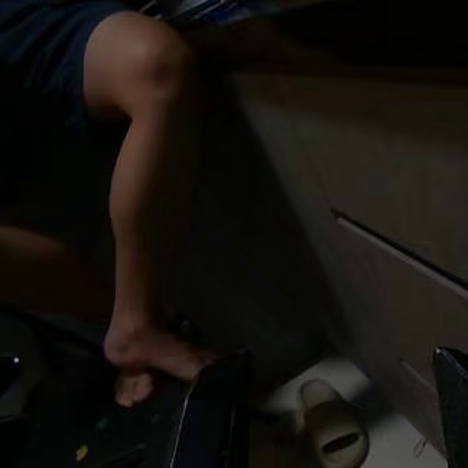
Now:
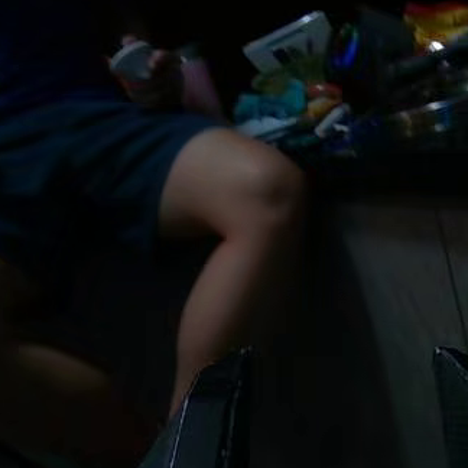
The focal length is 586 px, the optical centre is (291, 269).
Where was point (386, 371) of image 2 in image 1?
[301, 224]
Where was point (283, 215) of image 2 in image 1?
[172, 92]
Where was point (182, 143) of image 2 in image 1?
[89, 33]
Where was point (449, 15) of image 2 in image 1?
out of view
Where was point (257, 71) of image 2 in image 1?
out of view
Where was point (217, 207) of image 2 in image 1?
[120, 90]
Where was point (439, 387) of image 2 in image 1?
on the gripper
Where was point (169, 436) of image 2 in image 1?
on the gripper
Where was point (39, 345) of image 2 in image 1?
out of view
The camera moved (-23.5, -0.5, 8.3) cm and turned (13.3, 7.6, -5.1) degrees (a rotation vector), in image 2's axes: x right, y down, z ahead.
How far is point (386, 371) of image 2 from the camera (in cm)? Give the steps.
In image 1: (301, 224)
Lens distortion: small
Without the rotation = (301, 224) rotated by (-13.3, -7.6, 5.1) degrees = (220, 359)
Parallax in x = 220 - 386 = -166 px
Pixels from centre = 220 - 291 = -71 px
Depth = (focal length * move right - pixels from centre * move ahead) / parallax = (586 * (-23.5) - (-71) * 8.3) / (-166) = (-13771 - (-589.3)) / (-166) = -13181.7 / (-166) = 79.4 cm
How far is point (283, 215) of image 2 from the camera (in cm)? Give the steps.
In image 1: (172, 92)
Lens distortion: small
Without the rotation = (172, 92) rotated by (-13.3, -7.6, 5.1) degrees = (106, 217)
Parallax in x = 106 - 283 = -177 px
Pixels from centre = 106 - 291 = -185 px
Depth = (focal length * move right - pixels from centre * move ahead) / parallax = (586 * (-23.5) - (-185) * 8.3) / (-177) = (-13771 - (-1535.5)) / (-177) = -12235.5 / (-177) = 69.1 cm
